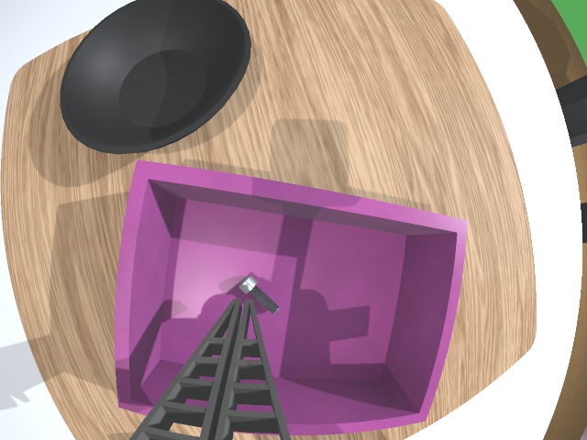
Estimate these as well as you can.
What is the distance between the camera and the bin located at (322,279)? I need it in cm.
15.3 cm

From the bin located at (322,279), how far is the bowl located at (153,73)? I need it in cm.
16.9 cm

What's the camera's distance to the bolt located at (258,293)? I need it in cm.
14.0 cm

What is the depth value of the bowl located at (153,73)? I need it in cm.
14.4 cm

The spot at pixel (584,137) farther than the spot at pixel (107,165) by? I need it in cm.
103.0 cm

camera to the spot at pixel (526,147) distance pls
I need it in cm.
20.1 cm

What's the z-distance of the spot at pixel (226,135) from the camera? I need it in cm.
15.3 cm

